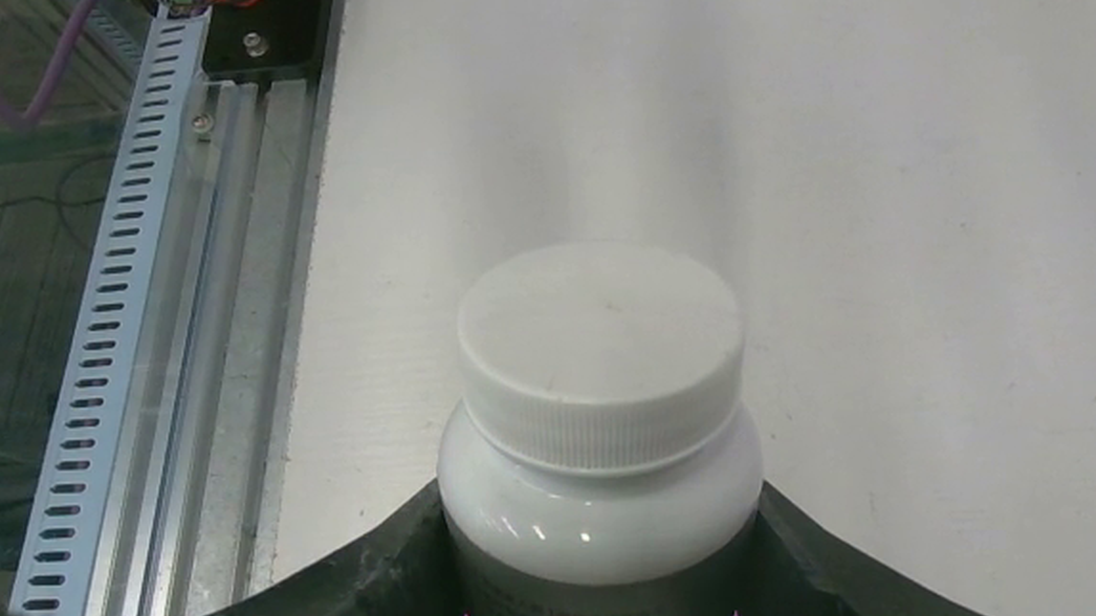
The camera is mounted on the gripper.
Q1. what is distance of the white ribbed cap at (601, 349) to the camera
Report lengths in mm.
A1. Approximately 95 mm

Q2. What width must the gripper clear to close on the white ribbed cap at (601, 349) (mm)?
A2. Approximately 36 mm

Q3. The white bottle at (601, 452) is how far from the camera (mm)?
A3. Approximately 92 mm

